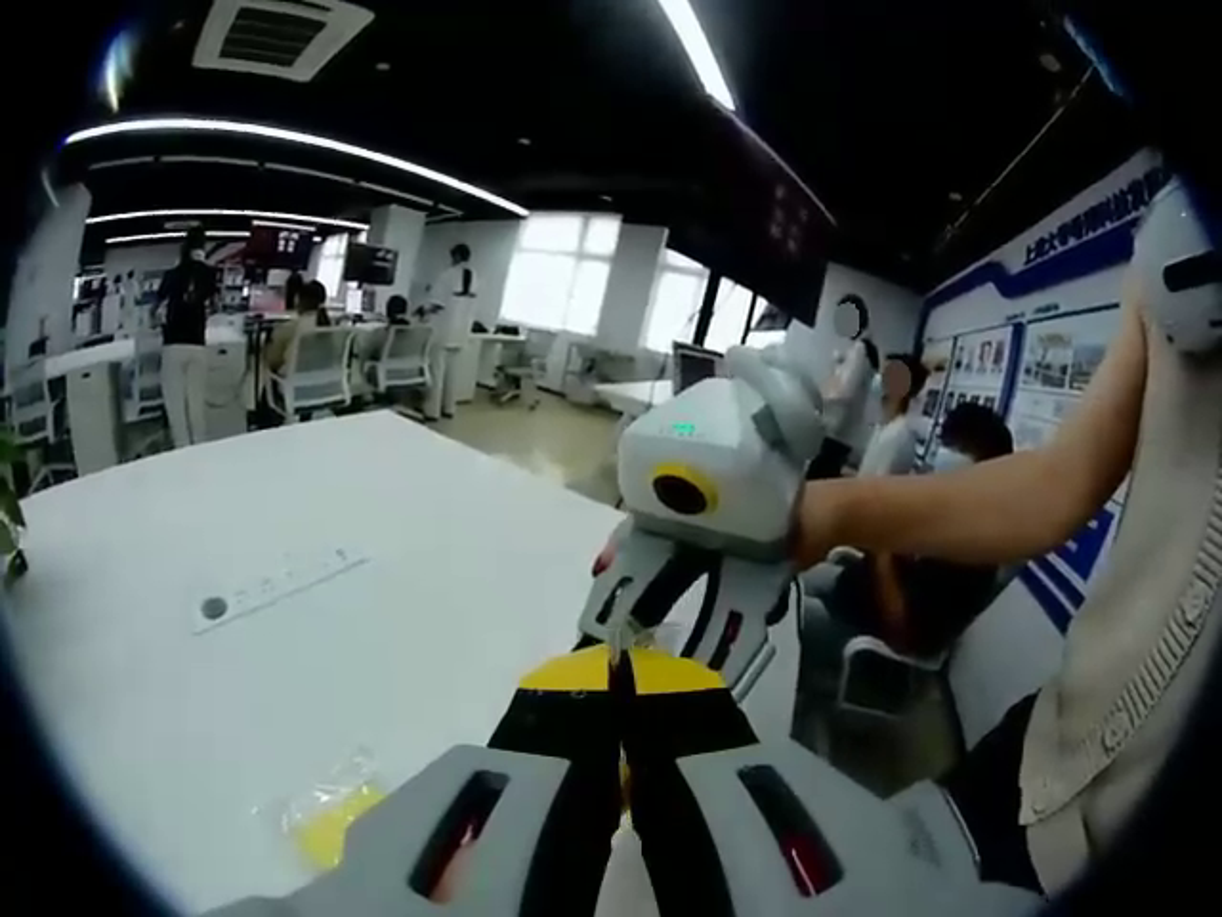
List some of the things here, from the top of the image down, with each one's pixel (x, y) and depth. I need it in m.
1. computer monitor: [373, 266]; 2.746 m
2. white desk: [480, 356]; 4.421 m
3. white office chair: [403, 360]; 2.800 m
4. computer monitor: [692, 365]; 0.876 m
5. white office chair: [522, 367]; 4.652 m
6. white office chair: [314, 379]; 1.972 m
7. white desk: [632, 400]; 2.157 m

